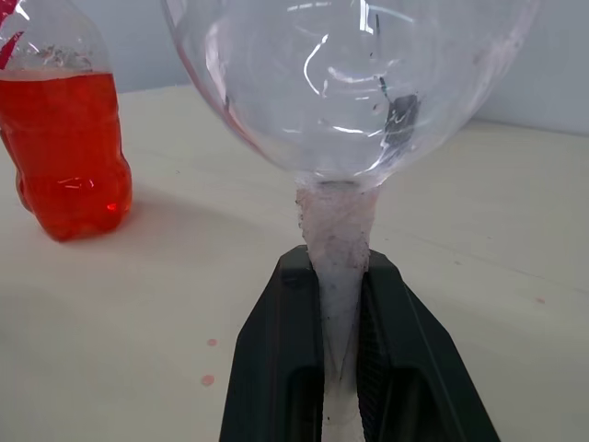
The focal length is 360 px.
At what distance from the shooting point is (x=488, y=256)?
0.713 ft

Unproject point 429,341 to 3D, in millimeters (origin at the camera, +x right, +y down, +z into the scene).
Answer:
(25, 21, 63)

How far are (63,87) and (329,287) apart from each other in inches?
7.66

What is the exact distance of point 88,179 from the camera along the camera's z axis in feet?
0.719

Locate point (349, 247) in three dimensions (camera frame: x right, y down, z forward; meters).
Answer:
(0.012, 0.005, 0.072)

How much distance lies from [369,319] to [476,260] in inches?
6.89

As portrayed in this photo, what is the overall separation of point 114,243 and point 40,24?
12.4 centimetres

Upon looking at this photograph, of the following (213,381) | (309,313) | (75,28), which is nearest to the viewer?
(309,313)

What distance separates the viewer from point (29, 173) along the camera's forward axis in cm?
20.8

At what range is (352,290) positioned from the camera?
2.96 inches

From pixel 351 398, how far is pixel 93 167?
0.205m

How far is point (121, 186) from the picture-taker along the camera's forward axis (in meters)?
0.238

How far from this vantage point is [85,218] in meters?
0.227

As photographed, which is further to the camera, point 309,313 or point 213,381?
point 213,381

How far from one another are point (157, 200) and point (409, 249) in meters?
0.184

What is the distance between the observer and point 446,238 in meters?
0.233

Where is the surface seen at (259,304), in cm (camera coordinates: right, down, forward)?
(-0.5, 1.6, 6.9)

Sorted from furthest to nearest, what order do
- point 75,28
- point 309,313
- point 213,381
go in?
point 75,28 → point 213,381 → point 309,313

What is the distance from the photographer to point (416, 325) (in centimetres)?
6.5

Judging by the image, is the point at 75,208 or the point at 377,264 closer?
the point at 377,264

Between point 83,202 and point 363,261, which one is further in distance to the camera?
point 83,202

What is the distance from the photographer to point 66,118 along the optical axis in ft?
0.654
